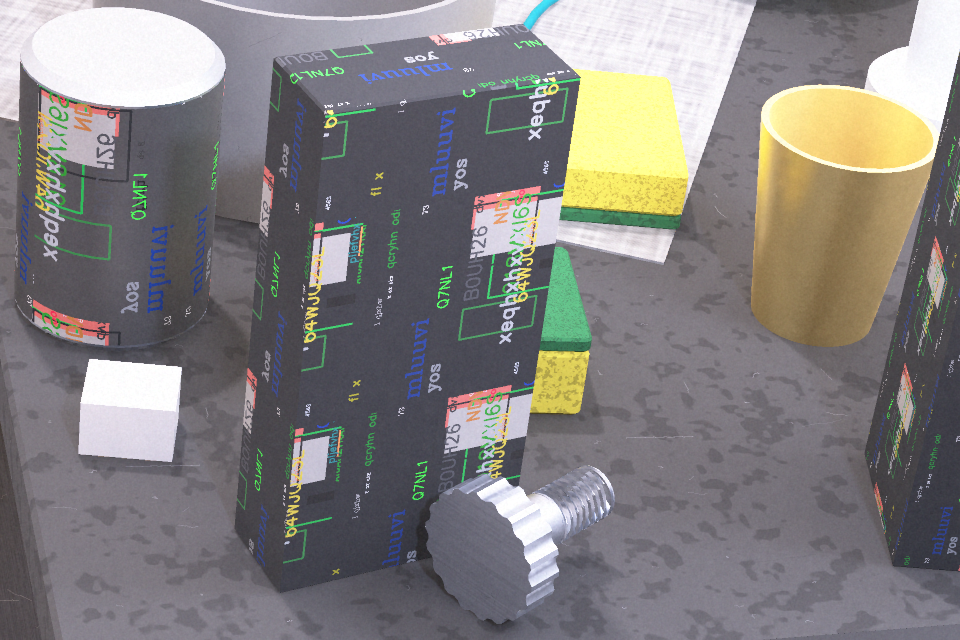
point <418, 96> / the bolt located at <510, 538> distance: 15.3 centimetres.
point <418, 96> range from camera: 80.6 centimetres.
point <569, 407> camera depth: 99.3 centimetres.
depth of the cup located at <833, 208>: 101.7 centimetres.
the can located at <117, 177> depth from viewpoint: 95.4 centimetres.
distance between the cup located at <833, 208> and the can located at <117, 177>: 27.2 centimetres.
